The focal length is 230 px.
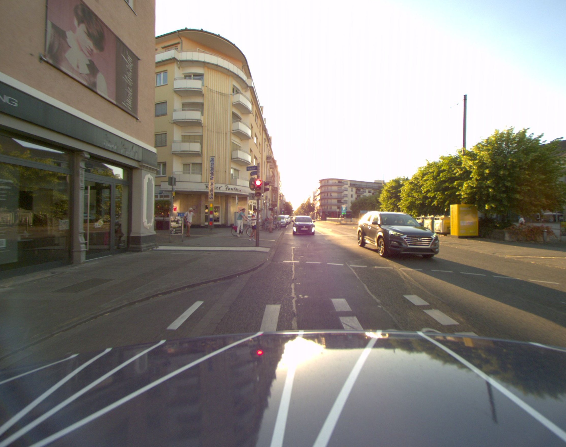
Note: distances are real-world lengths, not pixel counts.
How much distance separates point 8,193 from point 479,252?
16.8 m

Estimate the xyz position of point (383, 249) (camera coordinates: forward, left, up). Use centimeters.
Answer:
(793, -358, -92)

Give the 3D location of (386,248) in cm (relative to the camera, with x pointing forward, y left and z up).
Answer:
(793, -369, -89)

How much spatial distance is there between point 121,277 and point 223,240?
787cm

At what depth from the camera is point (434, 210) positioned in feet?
71.5

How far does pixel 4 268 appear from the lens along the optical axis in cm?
523

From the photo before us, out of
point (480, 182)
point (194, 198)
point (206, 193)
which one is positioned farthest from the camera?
point (194, 198)

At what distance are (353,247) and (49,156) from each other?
11.0 metres

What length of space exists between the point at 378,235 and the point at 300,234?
10995 mm

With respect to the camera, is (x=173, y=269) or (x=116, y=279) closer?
(x=116, y=279)

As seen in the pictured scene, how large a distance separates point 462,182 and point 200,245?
1811 centimetres

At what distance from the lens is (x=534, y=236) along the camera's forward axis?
42.2 ft

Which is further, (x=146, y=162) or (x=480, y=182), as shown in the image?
(x=480, y=182)

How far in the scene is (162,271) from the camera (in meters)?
6.57

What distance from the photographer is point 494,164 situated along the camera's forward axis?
13342 mm

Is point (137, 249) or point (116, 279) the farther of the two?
point (137, 249)

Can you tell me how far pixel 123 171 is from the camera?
27.1ft

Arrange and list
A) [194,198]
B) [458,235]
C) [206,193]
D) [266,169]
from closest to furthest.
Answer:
[458,235] → [206,193] → [194,198] → [266,169]

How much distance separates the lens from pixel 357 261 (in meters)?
7.95

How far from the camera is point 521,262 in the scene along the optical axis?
8.50m

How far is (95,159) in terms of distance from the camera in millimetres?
6814

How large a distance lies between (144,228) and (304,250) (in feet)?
20.6

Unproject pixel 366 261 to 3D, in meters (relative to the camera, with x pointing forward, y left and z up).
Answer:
(7.84, -2.94, -1.33)
